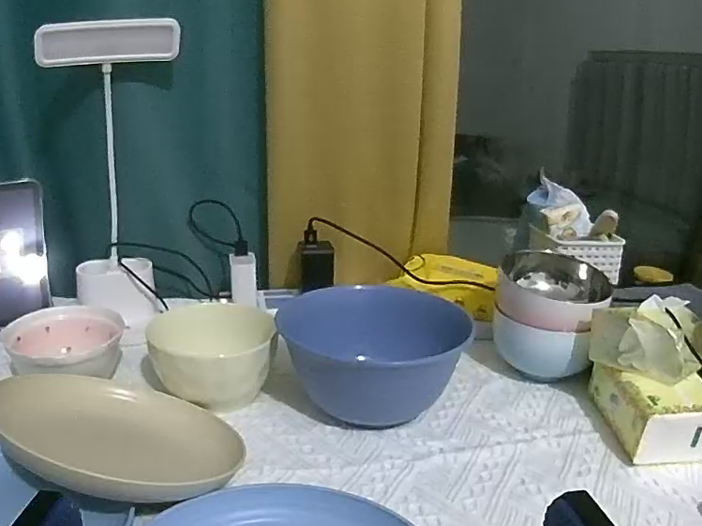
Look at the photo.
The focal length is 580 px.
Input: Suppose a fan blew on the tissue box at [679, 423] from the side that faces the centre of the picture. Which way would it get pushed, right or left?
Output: right
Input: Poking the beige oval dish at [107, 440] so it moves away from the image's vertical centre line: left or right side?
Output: right
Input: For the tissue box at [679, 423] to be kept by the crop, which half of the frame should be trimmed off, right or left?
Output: left
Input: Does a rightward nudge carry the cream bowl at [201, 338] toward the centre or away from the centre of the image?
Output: toward the centre
